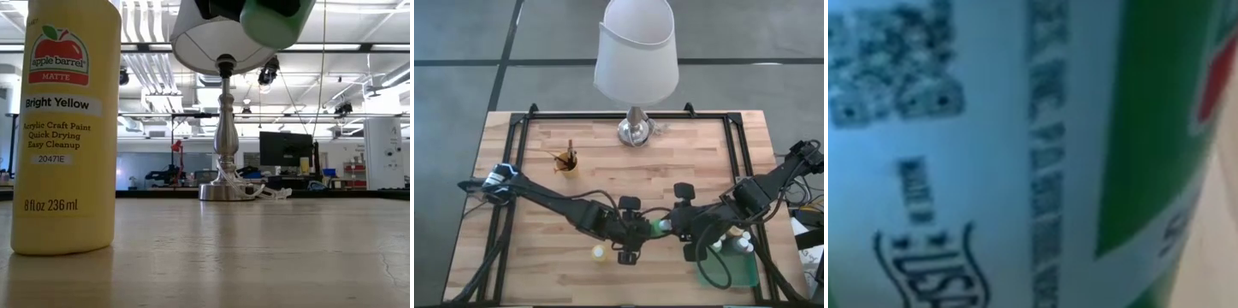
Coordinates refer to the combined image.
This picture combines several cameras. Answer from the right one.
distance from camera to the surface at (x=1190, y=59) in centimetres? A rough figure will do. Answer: 5 cm.
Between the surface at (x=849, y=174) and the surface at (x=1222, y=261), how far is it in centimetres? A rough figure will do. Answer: 26 cm.
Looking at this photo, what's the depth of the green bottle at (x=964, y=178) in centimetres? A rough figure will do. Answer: 4 cm.
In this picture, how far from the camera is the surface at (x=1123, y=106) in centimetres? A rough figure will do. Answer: 4 cm.
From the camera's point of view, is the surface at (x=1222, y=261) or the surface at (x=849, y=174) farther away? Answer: The surface at (x=1222, y=261).
